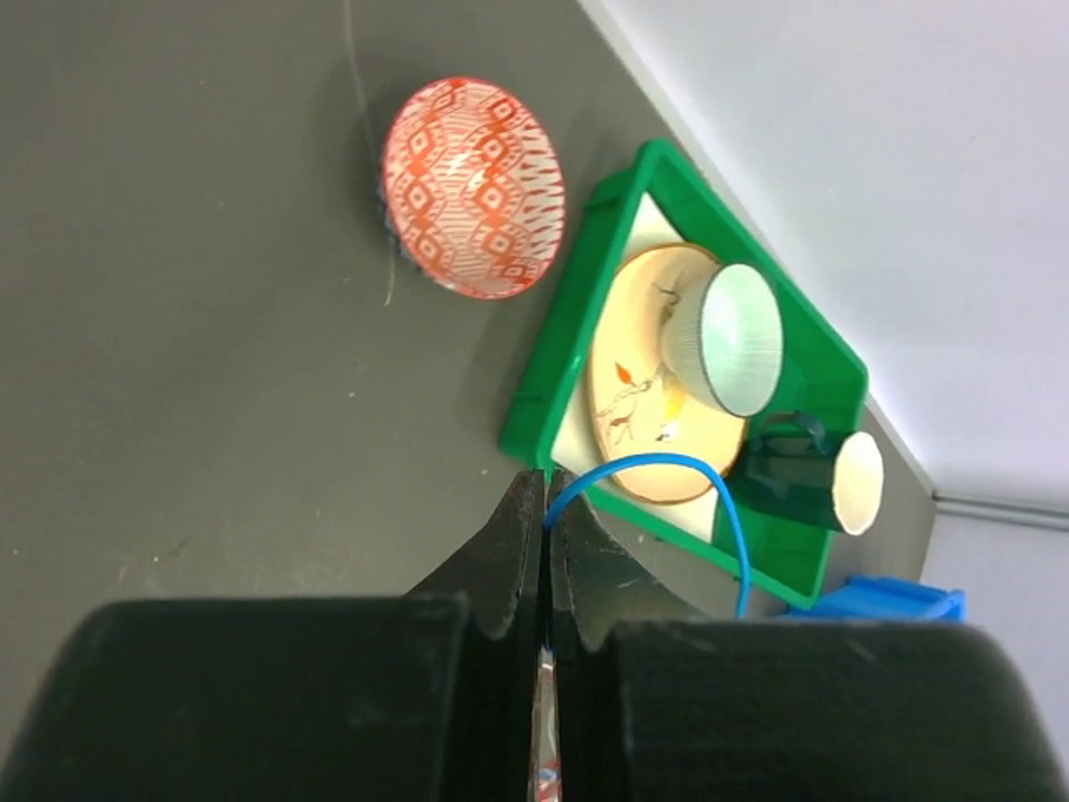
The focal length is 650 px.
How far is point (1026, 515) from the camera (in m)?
0.90
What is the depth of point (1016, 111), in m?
0.45
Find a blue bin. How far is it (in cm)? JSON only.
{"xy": [919, 597], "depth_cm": 68.1}
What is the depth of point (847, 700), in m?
0.03
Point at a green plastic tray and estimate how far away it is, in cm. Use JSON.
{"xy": [825, 376], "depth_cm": 66.0}
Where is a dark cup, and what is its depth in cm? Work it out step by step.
Position in the image: (799, 472)
Edge pixels: (743, 449), (881, 495)
Apparent size = √((881 - 743)² + (495 - 449)²) = 145 px
Real size ≈ 11.8 cm
Distance from the camera = focal length × real size / apparent size = 650 × 11.8 / 145 = 52.9 cm
